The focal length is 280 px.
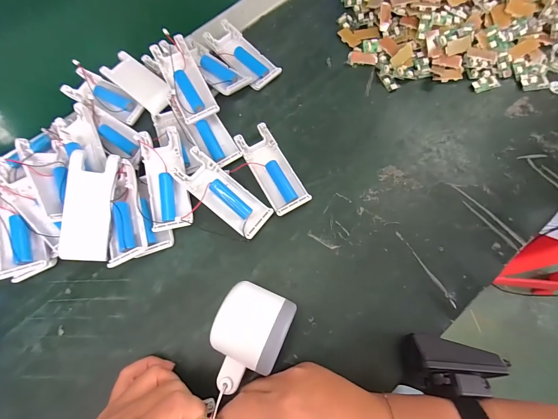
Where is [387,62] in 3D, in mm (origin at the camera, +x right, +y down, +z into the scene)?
(130, -176, 338)

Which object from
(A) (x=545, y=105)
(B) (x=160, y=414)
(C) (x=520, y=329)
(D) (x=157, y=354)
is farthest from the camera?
(C) (x=520, y=329)

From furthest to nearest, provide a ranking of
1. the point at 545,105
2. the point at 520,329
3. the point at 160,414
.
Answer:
1. the point at 520,329
2. the point at 545,105
3. the point at 160,414

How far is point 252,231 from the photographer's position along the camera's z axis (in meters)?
0.281

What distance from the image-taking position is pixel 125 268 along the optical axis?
287 mm

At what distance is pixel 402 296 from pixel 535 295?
0.945 metres

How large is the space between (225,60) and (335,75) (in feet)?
0.449

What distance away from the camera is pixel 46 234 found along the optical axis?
0.275 meters

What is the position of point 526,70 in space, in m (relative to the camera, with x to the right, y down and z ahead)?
(0.286, -0.160, 0.325)

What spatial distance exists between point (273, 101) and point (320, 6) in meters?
0.160

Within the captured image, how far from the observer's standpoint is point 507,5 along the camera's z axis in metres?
0.327

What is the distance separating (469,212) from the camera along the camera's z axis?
28.2 centimetres

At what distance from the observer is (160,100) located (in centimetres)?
32.6

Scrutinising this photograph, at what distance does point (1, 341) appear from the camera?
0.875ft

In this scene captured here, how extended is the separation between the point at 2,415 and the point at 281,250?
0.915ft

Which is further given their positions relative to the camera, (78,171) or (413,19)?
(413,19)

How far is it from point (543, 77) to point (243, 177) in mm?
361

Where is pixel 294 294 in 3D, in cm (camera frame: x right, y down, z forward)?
(1.5, 8.2, 27.3)

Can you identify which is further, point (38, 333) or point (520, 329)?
point (520, 329)

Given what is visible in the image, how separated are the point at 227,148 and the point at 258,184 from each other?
57 millimetres

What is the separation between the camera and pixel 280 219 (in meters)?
0.289

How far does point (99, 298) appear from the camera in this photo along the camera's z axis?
0.906ft
